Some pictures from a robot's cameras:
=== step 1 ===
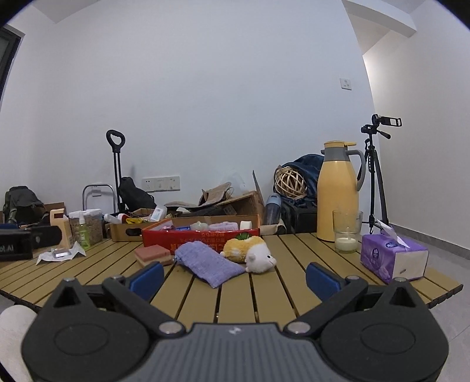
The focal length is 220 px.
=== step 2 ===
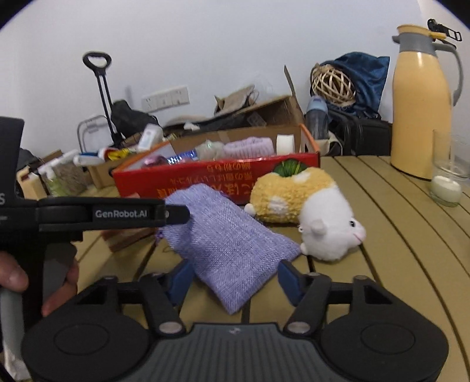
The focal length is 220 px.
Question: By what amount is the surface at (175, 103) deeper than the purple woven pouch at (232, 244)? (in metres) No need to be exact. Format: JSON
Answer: {"result_m": 0.75}

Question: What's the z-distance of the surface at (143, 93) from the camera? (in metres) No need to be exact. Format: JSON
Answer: {"result_m": 0.92}

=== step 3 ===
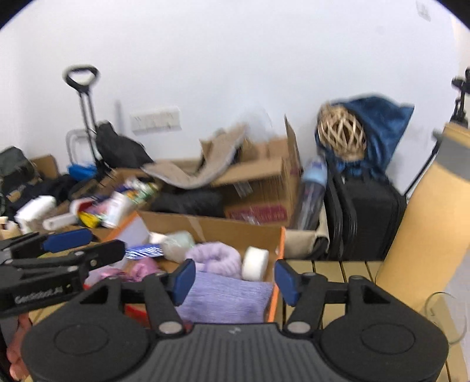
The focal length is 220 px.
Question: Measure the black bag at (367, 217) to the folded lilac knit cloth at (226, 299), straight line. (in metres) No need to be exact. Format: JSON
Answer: {"result_m": 0.47}

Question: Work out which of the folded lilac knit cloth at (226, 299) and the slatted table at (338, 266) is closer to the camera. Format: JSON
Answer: {"result": "folded lilac knit cloth"}

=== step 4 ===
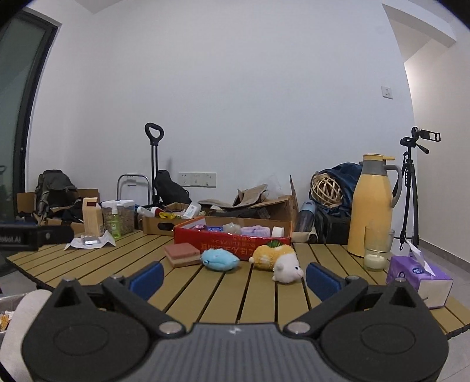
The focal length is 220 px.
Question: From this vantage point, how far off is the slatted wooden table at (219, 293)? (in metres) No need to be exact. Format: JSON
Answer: {"result_m": 0.39}

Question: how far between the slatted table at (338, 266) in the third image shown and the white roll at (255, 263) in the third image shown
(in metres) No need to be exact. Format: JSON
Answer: {"result_m": 0.18}

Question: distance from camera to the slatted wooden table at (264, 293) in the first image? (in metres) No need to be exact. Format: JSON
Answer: {"result_m": 0.35}

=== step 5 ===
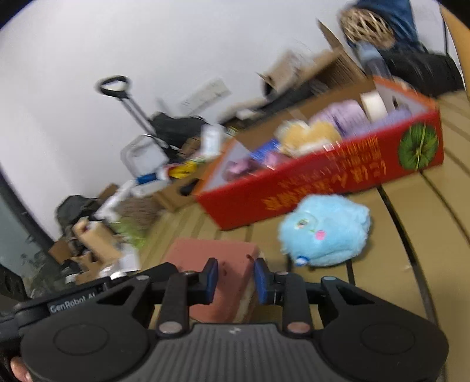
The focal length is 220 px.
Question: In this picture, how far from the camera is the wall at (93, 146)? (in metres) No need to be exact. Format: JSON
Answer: {"result_m": 1.15}

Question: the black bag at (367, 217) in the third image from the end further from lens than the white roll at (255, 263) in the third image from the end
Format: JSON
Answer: {"result": true}

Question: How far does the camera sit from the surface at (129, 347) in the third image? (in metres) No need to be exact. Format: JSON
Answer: {"result_m": 0.04}

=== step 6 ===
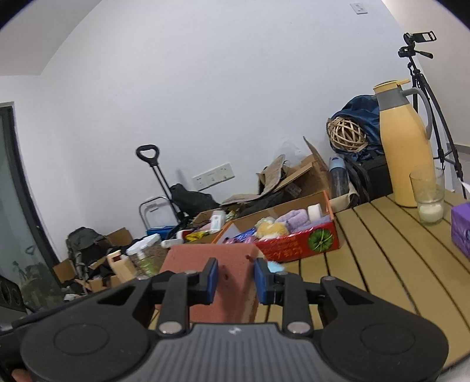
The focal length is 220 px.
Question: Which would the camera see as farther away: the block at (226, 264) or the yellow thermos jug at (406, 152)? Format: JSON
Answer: {"result": "yellow thermos jug"}

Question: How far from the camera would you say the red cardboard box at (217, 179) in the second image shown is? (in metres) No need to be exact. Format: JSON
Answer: {"result_m": 0.29}

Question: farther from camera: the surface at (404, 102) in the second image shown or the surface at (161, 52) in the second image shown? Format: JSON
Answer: {"result": "surface at (161, 52) in the second image shown"}

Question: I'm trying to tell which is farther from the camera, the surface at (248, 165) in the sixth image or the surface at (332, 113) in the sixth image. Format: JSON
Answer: {"result": "surface at (248, 165) in the sixth image"}

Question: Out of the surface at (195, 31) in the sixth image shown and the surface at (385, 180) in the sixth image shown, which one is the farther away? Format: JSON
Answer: {"result": "surface at (195, 31) in the sixth image shown"}

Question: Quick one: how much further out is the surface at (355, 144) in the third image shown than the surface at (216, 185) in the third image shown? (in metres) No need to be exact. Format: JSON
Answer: {"result_m": 0.14}

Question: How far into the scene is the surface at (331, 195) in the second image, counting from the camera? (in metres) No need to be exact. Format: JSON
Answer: {"result_m": 0.20}

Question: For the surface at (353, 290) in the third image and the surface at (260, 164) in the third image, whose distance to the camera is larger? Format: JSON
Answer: {"result": "surface at (260, 164) in the third image"}

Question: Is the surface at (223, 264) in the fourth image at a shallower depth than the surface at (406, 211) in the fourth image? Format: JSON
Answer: {"result": true}

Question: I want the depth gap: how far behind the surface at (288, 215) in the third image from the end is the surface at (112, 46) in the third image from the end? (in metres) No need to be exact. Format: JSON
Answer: {"result_m": 0.40}

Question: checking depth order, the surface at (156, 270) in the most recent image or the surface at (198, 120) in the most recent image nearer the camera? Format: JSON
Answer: {"result": "surface at (156, 270) in the most recent image"}

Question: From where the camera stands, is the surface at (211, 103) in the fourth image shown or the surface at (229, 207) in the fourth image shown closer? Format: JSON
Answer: {"result": "surface at (229, 207) in the fourth image shown"}

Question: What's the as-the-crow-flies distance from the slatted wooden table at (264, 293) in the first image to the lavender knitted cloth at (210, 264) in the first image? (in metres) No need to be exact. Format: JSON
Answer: {"result_m": 0.13}

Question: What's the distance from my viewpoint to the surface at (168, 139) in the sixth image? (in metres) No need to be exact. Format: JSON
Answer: {"result_m": 1.26}

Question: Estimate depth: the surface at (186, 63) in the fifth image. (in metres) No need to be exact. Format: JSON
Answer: {"result_m": 0.80}

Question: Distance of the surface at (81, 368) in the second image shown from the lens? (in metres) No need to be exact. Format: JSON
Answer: {"result_m": 0.03}

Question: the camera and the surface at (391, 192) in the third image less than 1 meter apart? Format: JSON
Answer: {"result": true}

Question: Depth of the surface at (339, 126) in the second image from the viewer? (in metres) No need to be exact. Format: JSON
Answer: {"result_m": 0.48}

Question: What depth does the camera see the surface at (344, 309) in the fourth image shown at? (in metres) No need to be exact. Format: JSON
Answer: {"result_m": 0.07}

